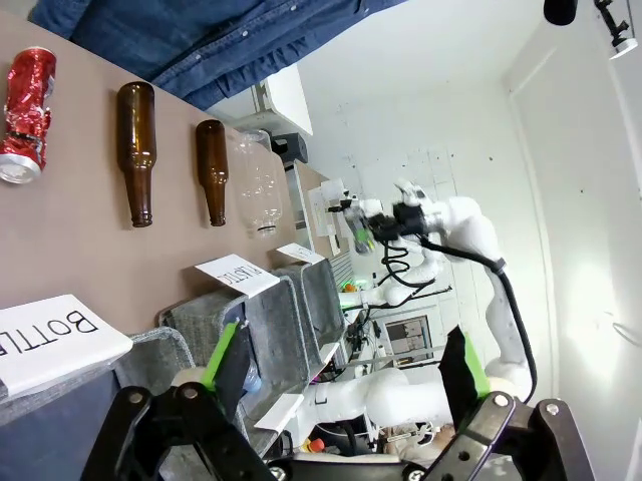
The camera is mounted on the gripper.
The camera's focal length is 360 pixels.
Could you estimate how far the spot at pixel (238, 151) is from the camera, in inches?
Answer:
around 32 inches
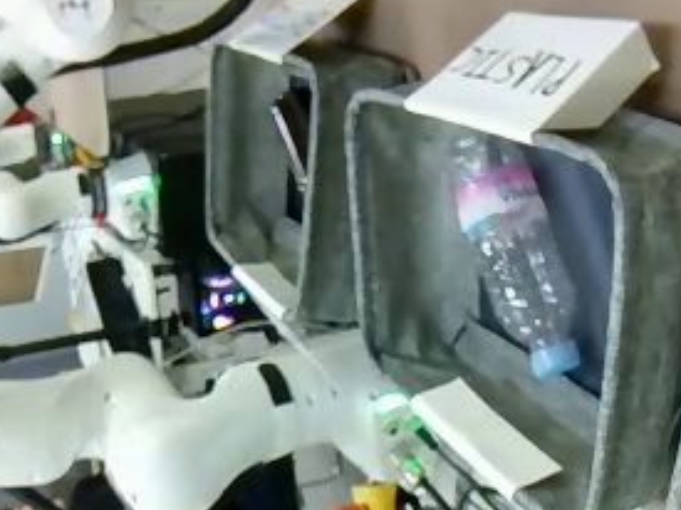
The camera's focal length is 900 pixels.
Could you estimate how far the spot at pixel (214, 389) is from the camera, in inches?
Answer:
around 39 inches
